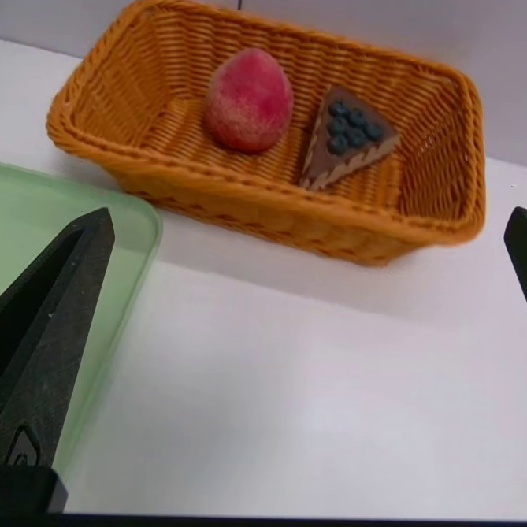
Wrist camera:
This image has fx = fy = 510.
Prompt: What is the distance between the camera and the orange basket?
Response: 35.7 centimeters.

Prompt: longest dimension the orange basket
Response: 30.0 centimeters.

